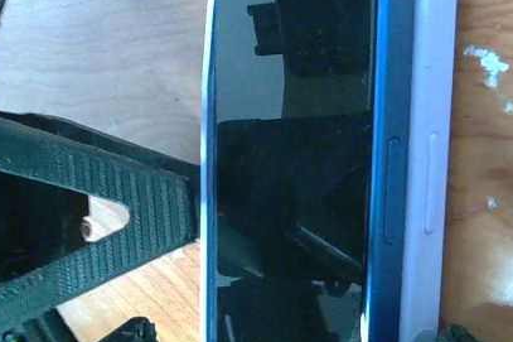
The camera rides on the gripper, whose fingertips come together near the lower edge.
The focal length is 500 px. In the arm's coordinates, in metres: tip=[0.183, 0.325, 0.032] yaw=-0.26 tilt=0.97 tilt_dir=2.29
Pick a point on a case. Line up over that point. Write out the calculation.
Case: at (432, 125)
Spot straight below the gripper: (316, 335)
Offset right in the picture ≈ 0.020 m
Offset up in the picture ≈ 0.041 m
Picture right, in the arm's axes = (cos(yaw), sin(yaw)) = (cos(-0.26), sin(-0.26)) = (0.966, -0.257)
Picture up, in the arm's axes = (-sin(yaw), cos(yaw)) = (0.257, 0.966)
Move = offset right × picture right + offset up × picture up = 0.020 × (0.966, -0.257) + 0.041 × (0.257, 0.966) = (0.030, 0.034) m
Goal = tip + move = (0.183, 0.325) + (0.030, 0.034) = (0.213, 0.359) m
Distance to move = √(0.030² + 0.034²) = 0.045 m
Lined up to begin with (within 0.02 m)? 0.045 ≥ 0.02, so no
